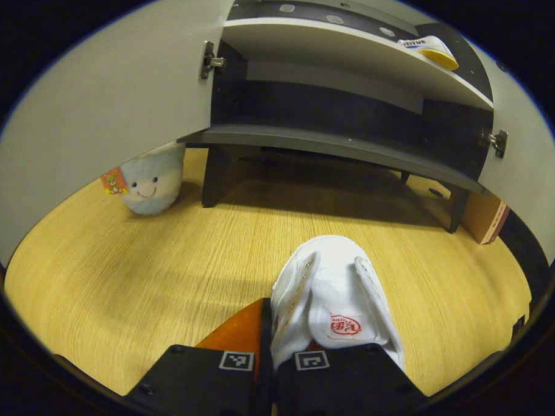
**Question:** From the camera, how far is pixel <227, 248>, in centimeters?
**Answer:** 21.5 centimeters

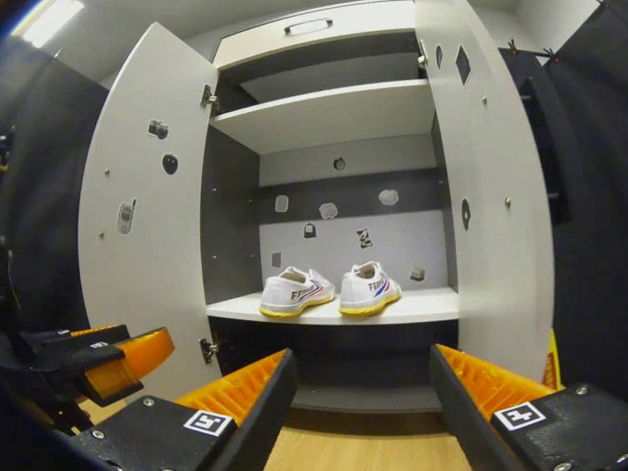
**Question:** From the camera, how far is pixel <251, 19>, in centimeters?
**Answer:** 138.8 centimeters

